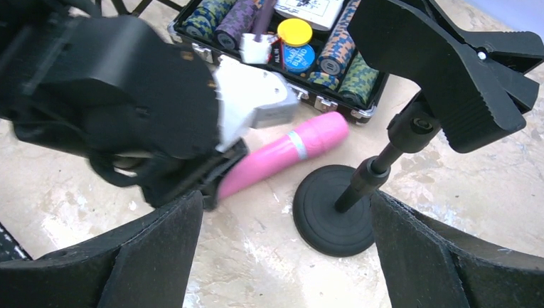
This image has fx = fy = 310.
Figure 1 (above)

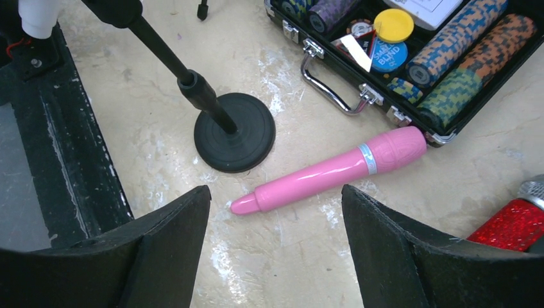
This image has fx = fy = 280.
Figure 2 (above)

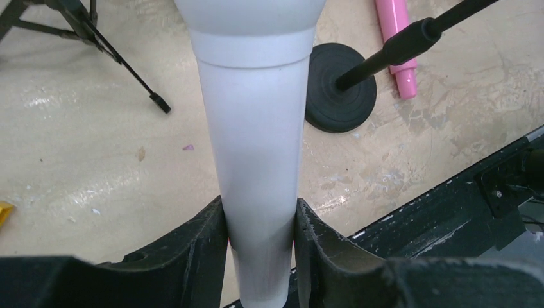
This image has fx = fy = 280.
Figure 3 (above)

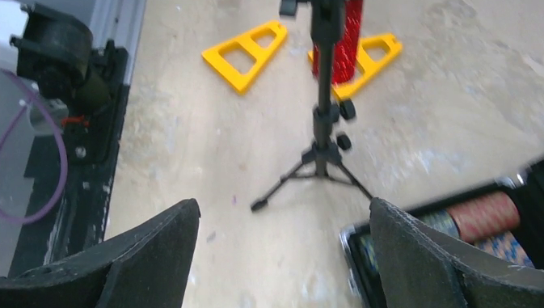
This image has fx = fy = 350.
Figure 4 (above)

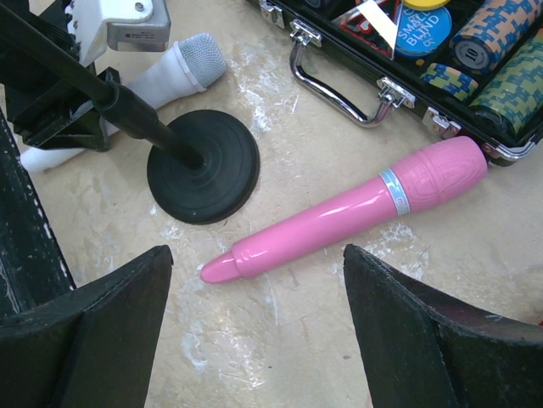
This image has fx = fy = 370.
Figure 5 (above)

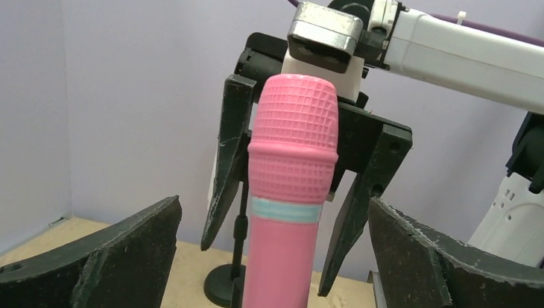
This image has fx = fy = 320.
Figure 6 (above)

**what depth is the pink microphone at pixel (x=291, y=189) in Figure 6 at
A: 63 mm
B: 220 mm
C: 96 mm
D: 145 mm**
D

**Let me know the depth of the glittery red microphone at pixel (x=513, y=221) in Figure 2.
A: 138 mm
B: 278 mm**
B

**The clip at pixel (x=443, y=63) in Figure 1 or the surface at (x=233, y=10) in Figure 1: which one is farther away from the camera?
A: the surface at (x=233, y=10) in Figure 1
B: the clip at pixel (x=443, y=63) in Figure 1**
A

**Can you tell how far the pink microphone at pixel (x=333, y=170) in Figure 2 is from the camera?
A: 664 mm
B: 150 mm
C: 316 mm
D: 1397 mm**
C

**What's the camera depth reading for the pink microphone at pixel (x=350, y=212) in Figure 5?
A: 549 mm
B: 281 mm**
B

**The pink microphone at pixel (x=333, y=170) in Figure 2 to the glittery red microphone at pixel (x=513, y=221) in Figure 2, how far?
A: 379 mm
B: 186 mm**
B

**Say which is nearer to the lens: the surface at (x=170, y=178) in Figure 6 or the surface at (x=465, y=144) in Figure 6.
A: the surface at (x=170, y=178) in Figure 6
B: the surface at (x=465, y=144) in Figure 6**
B

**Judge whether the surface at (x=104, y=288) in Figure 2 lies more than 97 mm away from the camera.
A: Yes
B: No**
B

